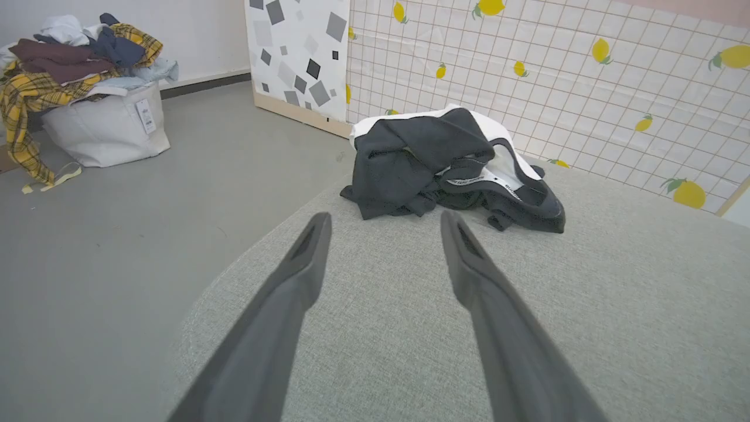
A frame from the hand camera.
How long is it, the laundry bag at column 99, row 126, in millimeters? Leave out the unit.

378

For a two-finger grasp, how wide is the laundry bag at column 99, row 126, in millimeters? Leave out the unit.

238

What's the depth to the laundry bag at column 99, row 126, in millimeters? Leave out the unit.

943

